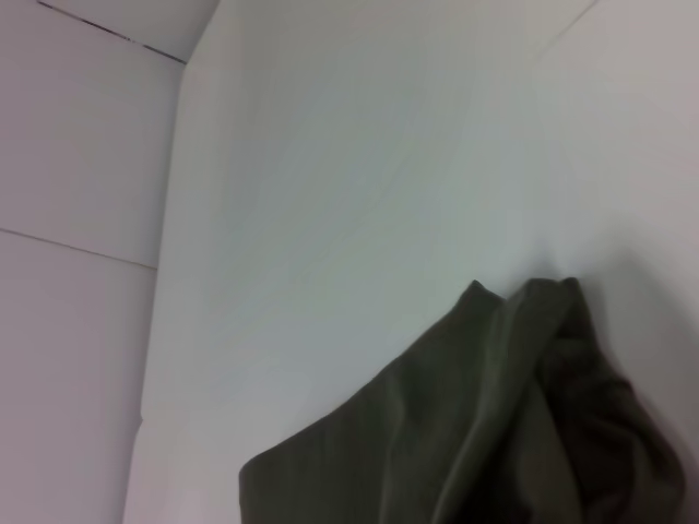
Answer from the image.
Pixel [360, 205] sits 45.1 centimetres from the camera.
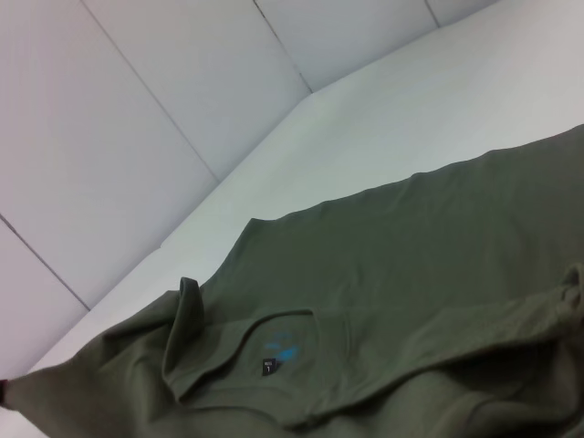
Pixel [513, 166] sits 48.1 centimetres from the camera.
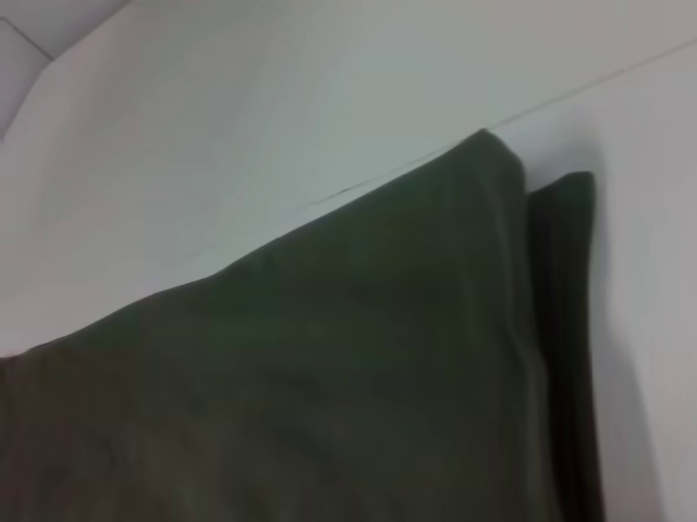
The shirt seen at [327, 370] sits 33.2 centimetres from the camera.
